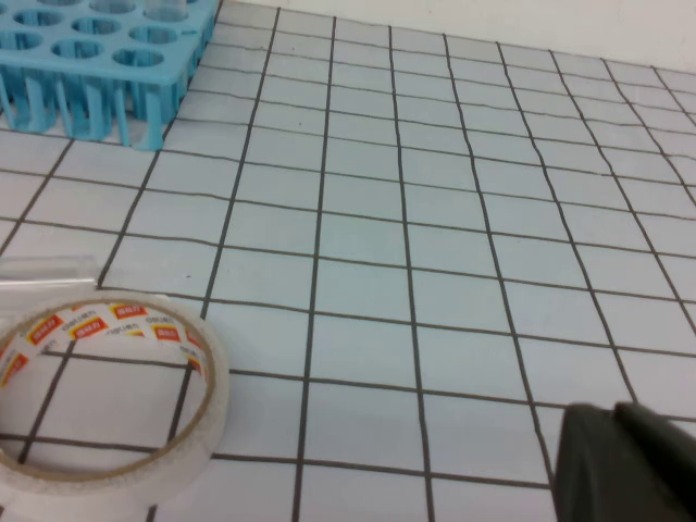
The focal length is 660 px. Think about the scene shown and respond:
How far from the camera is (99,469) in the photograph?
244mm

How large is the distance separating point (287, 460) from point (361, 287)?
11.0 centimetres

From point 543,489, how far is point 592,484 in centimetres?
19.9

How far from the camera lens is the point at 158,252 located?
337 mm

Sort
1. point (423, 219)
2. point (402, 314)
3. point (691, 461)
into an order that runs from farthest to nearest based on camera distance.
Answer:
point (423, 219)
point (402, 314)
point (691, 461)

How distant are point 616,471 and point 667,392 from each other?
0.883 feet

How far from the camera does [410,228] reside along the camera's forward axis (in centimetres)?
38.9

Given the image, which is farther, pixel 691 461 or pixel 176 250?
pixel 176 250

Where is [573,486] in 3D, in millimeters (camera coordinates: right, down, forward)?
(37, 34, 103)

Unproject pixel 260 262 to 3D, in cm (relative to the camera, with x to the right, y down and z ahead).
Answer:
(-4.1, -0.3, 34.5)

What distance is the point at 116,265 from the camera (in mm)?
326

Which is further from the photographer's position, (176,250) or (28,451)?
(176,250)

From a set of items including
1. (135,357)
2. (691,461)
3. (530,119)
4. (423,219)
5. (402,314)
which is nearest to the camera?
(691,461)

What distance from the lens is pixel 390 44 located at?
58.3 cm

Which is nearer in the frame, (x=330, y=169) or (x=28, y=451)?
(x=28, y=451)

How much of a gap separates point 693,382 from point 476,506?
147mm

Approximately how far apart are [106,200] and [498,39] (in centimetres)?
42.4

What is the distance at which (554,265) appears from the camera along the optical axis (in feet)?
1.265

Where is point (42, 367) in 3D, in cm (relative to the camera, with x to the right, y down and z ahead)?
(-11.8, 3.9, 26.5)

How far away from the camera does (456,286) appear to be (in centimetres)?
35.7

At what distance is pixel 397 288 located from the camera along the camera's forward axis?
1.141 feet

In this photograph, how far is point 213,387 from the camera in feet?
0.812

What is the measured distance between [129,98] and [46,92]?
0.051 m
